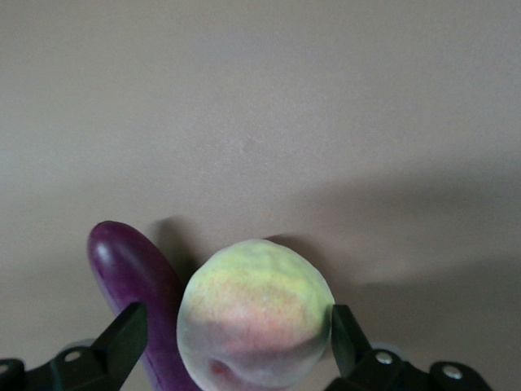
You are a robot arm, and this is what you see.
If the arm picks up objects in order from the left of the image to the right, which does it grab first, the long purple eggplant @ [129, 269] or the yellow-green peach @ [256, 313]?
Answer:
the long purple eggplant
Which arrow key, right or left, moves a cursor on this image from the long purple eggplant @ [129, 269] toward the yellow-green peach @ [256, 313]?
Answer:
right
